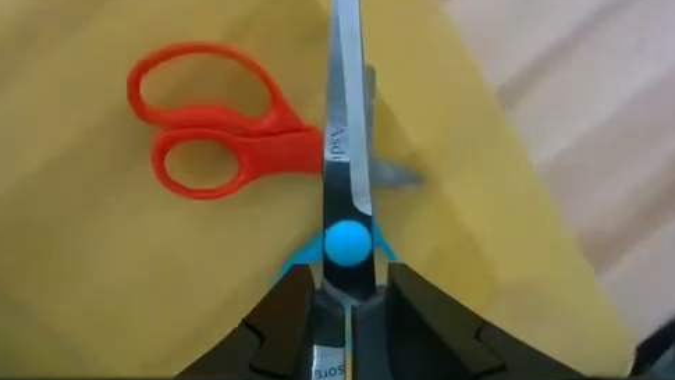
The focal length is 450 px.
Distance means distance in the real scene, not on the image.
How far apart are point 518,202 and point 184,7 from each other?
0.563ft

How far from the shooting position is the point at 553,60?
0.208 meters

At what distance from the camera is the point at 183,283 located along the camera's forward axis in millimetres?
188

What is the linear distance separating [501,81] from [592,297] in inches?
5.40

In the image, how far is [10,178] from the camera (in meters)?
0.158

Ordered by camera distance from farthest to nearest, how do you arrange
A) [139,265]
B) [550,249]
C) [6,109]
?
[550,249] > [139,265] > [6,109]

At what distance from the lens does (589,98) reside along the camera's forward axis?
0.717 ft

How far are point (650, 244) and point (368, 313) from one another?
0.232m

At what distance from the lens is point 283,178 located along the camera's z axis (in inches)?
7.35

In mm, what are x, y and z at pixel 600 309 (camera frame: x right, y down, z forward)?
(147, 67, 259)

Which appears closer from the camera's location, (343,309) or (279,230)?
(343,309)

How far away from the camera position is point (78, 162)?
164 millimetres

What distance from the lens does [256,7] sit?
167 millimetres

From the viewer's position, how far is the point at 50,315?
173mm

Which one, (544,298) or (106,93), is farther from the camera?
(544,298)

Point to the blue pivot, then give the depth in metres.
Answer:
(345, 244), 0.095 metres

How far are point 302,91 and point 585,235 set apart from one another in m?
0.167

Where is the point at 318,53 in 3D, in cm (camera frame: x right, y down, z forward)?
(-0.8, -5.3, 17.8)
